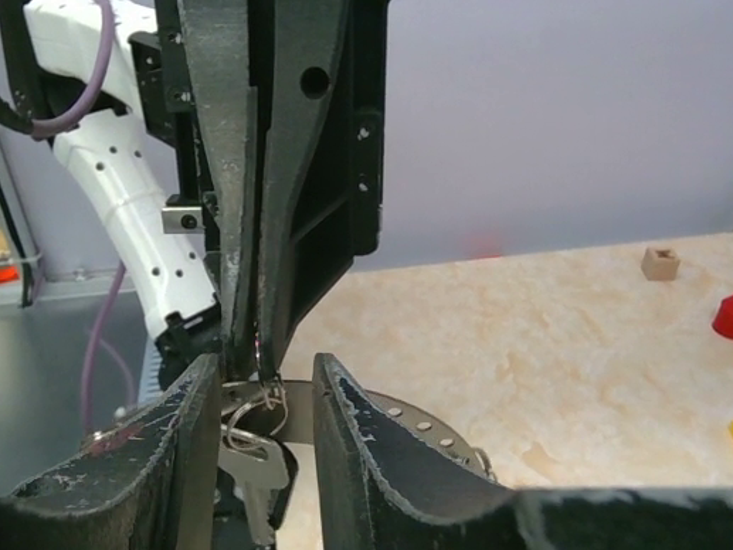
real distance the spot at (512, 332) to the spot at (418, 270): 15.6 centimeters
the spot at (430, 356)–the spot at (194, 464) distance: 60.7 centimeters
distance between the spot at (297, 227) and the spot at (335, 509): 8.9 centimeters
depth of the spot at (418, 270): 82.2 centimeters
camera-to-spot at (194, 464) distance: 9.1 centimeters
